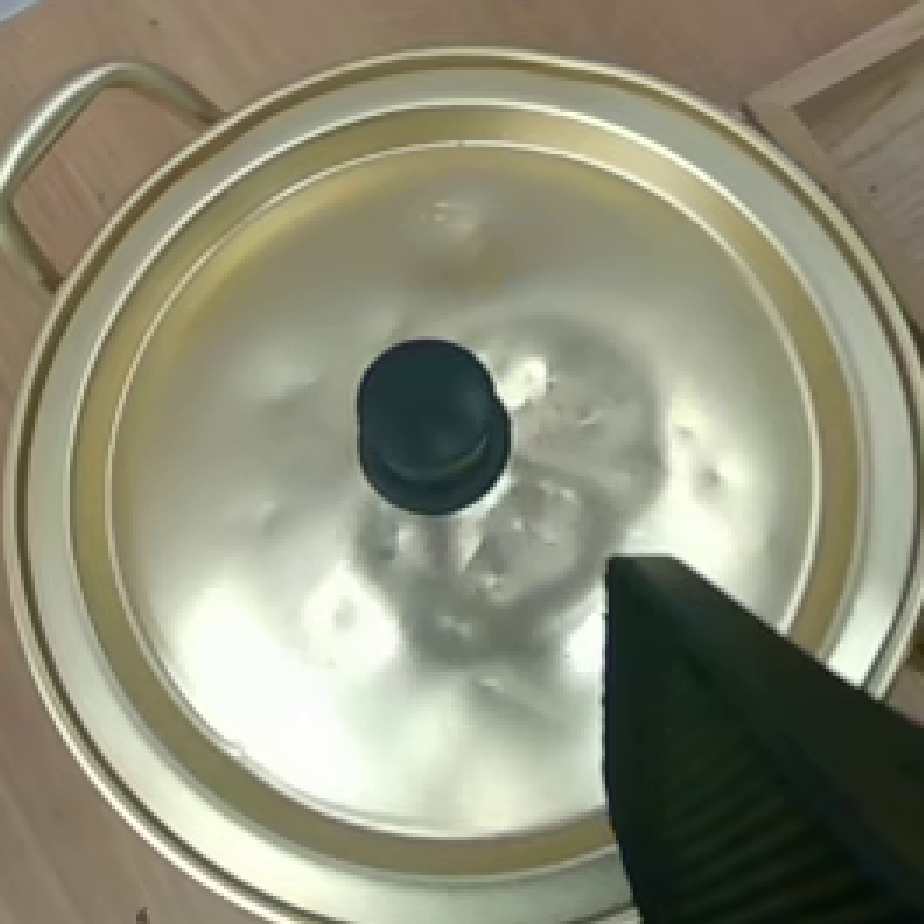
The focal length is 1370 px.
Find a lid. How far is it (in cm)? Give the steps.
Position in the image: (362, 621)
Endpoints: (116, 802), (799, 175)
Size in pixels = sqrt((799 - 116)^2 + (802 - 175)^2) = 927 px
True size: about 16.8 cm
Depth = focal length * true size / size in pixels = 1370 * 16.8 / 927 = 24.8 cm
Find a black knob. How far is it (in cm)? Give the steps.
Position in the image: (432, 418)
Endpoints: (358, 427), (509, 427)
Size in pixels = 509 - 358 = 151 px
True size: about 2.7 cm
Depth = focal length * true size / size in pixels = 1370 * 2.7 / 151 = 24.5 cm
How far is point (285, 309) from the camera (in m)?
0.267
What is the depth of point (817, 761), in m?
0.076
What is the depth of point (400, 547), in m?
0.240
